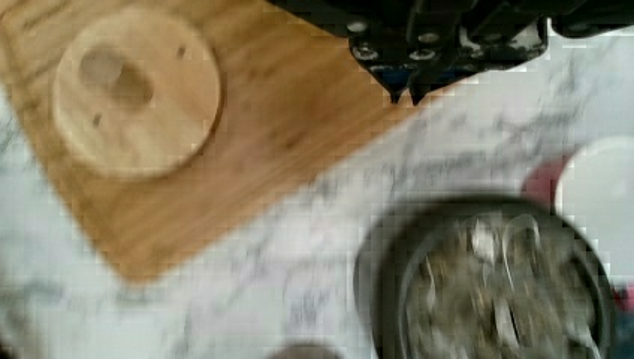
Question: How long would a straight line from the surface at <485, 130> to the surface at <96, 296> be?
Answer: 39.4cm

Question: Please tell me the depth of the dark bowl at <380, 277> as seen from the camera.
Answer: 30.8cm

Question: How far off is the surface at <392, 145> from whoever took this picture?
Answer: 44.1cm

